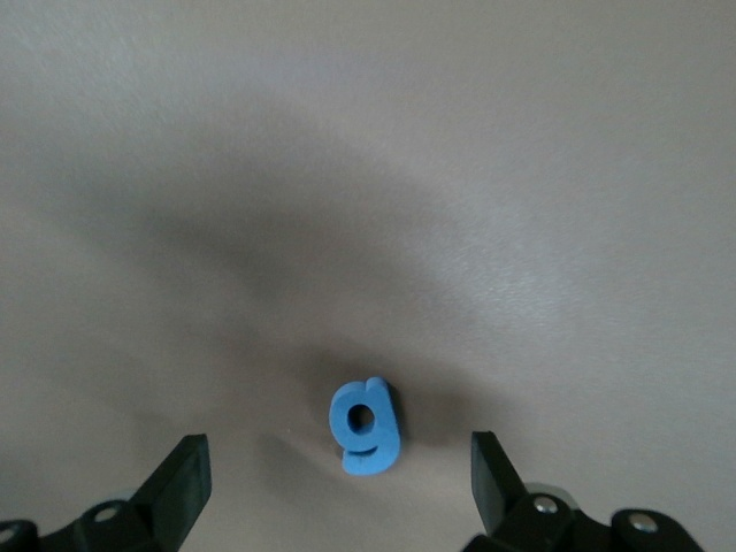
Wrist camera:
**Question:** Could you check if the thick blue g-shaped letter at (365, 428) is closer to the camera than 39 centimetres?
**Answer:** Yes

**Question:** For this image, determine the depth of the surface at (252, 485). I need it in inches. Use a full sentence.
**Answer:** Looking through the camera, the surface at (252, 485) is about 6.9 inches away.

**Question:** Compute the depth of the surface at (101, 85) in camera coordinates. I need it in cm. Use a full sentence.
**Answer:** Relative to the camera, the surface at (101, 85) sits at a depth of 16.3 centimetres.

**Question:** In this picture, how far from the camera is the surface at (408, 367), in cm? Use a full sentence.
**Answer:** Seen from the camera, the surface at (408, 367) lies at a depth of 17.1 centimetres.

